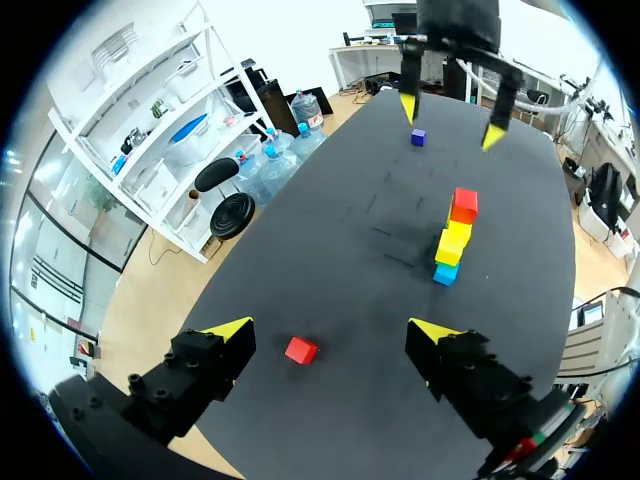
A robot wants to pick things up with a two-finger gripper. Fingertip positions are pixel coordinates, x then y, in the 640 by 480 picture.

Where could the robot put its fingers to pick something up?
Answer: [[409, 138], [429, 143]]

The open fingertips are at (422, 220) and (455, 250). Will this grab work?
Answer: No

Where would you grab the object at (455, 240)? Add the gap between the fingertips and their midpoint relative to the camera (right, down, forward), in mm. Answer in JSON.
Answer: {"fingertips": [[437, 218], [480, 234]], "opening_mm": 60, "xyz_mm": [159, -22, 223]}

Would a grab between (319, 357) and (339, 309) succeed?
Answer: No

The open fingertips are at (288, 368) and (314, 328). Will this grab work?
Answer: Yes

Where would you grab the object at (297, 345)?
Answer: [[294, 372], [312, 326]]

